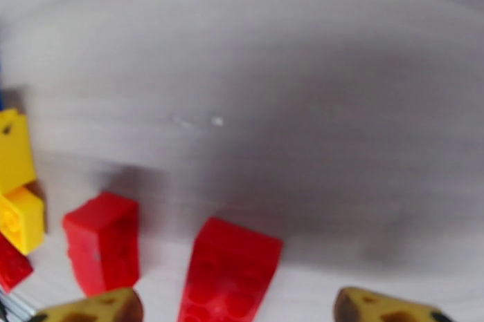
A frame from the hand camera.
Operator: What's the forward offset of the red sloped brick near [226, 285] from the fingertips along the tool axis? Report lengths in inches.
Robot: about 0.4 inches
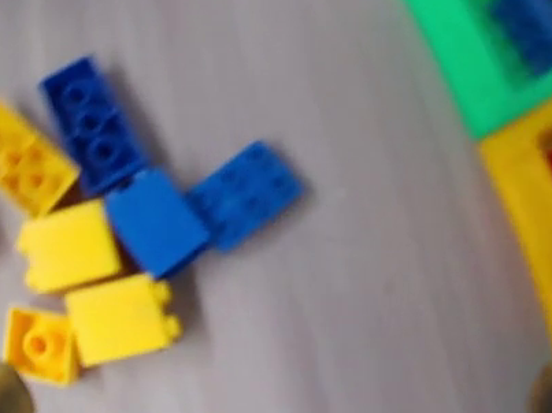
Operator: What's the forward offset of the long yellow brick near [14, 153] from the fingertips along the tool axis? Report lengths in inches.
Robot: about 6.3 inches
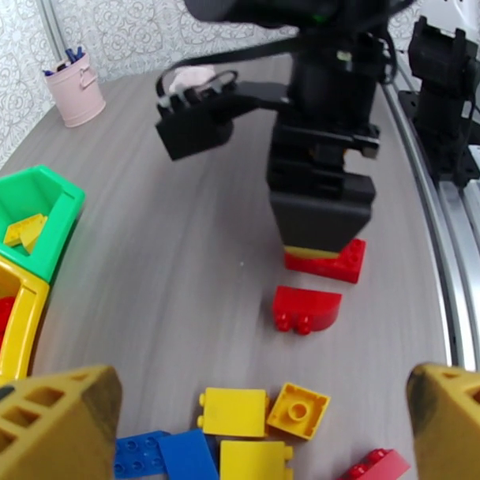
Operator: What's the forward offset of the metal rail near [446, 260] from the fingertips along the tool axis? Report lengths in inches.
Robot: about 6.3 inches
